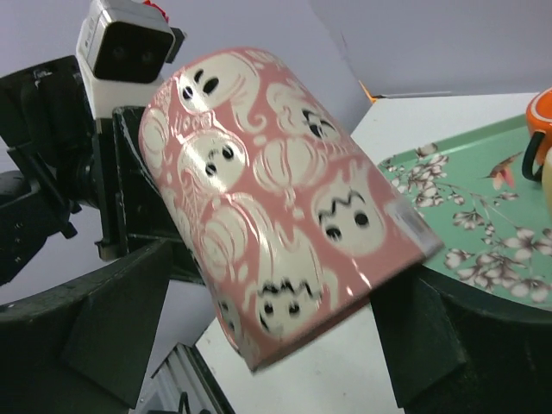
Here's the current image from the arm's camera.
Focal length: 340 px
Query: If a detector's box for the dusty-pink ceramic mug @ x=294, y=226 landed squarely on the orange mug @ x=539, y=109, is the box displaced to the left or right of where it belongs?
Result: Right
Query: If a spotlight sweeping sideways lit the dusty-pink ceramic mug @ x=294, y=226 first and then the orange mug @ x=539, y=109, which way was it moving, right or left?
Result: Right
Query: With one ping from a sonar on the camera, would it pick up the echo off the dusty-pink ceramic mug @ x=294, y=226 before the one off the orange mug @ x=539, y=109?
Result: Yes
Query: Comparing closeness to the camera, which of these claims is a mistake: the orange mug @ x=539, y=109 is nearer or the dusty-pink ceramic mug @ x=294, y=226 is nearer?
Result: The orange mug is nearer
